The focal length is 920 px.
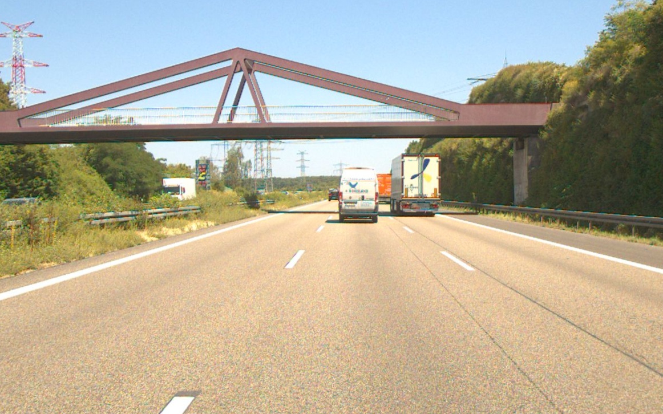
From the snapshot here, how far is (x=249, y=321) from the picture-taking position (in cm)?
1095

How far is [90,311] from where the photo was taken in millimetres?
12068

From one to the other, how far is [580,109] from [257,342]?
50106 millimetres

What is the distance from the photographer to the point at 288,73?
73486 mm

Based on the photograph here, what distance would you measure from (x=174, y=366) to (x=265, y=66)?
66326 mm

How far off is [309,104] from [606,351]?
58.7 meters

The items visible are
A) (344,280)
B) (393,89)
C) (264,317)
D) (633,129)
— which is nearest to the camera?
(264,317)

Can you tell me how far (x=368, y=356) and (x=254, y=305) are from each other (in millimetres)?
4163

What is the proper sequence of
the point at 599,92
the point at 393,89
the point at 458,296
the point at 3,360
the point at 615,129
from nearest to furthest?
the point at 3,360 < the point at 458,296 < the point at 615,129 < the point at 599,92 < the point at 393,89

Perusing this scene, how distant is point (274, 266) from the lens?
1935cm

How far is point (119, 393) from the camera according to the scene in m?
7.09

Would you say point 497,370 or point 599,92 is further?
point 599,92

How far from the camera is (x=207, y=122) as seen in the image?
2642 inches

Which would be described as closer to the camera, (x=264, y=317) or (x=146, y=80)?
(x=264, y=317)

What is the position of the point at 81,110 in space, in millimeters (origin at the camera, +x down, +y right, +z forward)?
(-7327, -19834, 73826)

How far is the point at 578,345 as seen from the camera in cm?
938

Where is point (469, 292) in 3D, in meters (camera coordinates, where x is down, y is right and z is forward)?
(1.27, 2.15, 14.27)

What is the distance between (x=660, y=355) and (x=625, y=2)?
42850 millimetres

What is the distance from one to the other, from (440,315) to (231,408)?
534 cm

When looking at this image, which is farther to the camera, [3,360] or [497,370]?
[3,360]

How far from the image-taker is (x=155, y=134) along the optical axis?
67.4m

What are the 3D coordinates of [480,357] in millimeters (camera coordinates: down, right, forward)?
(1350, 1408, 8669)

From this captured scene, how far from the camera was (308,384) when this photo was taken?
739 cm
